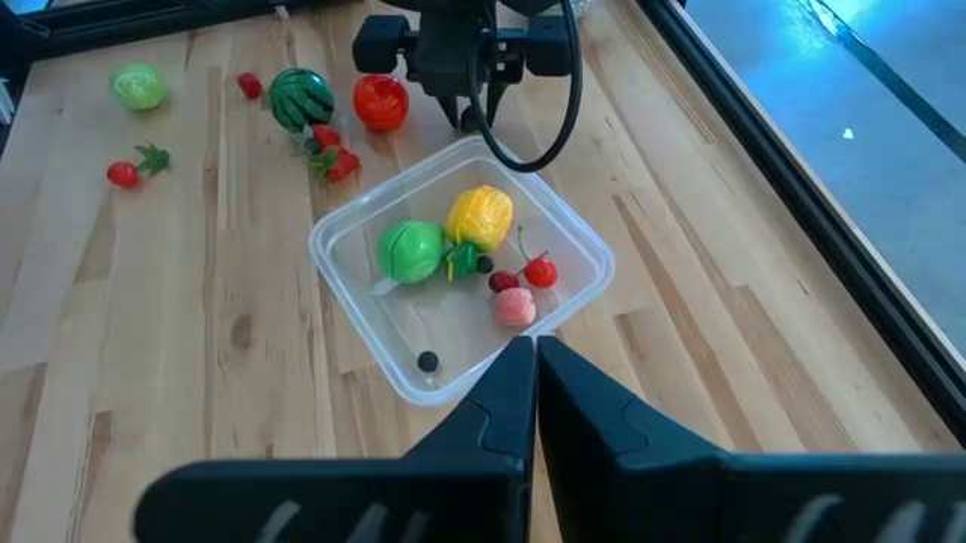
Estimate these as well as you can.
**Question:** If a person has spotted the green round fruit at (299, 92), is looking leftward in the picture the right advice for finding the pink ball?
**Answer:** No.

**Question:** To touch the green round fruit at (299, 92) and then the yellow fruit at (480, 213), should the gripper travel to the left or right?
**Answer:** Right.

